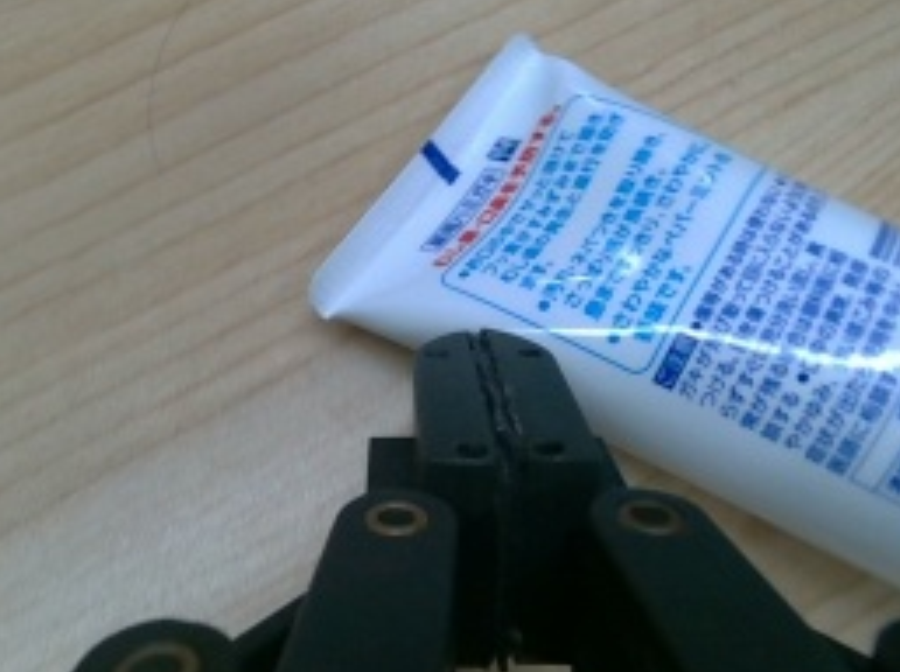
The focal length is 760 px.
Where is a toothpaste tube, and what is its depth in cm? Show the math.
Location: (775, 337)
Edges: (722, 495), (860, 211)
Size in the image = √((860 − 722)² + (495 − 211)²) = 316 px
Real size ≈ 4.9 cm
Distance from the camera = focal length × real size ÷ size in the image = 760 × 4.9 ÷ 316 = 11.8 cm
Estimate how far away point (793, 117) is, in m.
0.138
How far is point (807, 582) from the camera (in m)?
0.111
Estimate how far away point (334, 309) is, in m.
0.121
